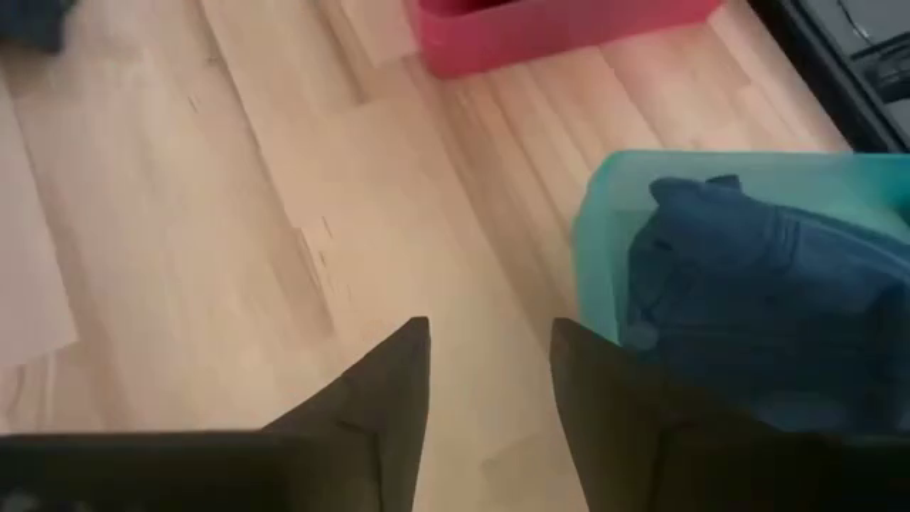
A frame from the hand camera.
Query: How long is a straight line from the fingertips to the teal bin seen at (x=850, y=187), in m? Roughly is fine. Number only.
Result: 0.30
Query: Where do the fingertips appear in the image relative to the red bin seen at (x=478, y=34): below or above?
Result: below
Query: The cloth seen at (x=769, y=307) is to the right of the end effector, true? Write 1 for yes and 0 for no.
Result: 1
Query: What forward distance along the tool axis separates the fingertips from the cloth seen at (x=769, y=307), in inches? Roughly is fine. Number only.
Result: 4
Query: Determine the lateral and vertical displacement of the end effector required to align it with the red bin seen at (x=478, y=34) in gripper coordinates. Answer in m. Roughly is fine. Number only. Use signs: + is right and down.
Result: (0.01, -0.09)
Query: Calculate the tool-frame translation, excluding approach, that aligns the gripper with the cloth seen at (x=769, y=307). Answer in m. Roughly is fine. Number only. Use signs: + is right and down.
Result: (0.15, 0.05)
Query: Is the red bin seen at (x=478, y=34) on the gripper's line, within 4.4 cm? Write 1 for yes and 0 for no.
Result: 0
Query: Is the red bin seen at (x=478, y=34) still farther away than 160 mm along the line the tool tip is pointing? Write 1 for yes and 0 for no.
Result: 1
